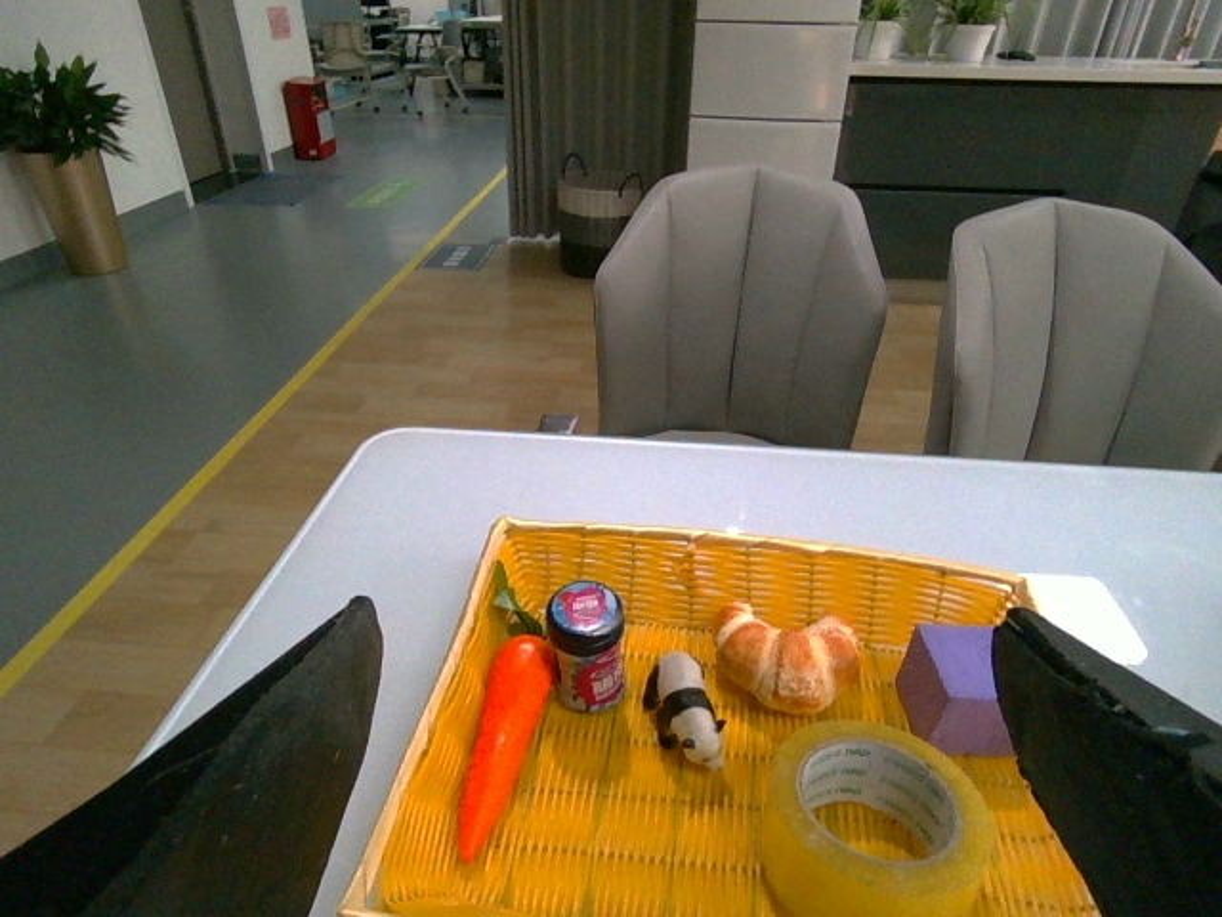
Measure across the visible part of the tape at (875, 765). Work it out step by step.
Real size ≈ 11.3 cm
Edges: (762, 819), (991, 819)
Size in pixels = 991 - 762 = 229 px
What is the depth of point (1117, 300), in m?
0.99
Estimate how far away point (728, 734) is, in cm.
48.8
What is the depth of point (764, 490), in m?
0.76
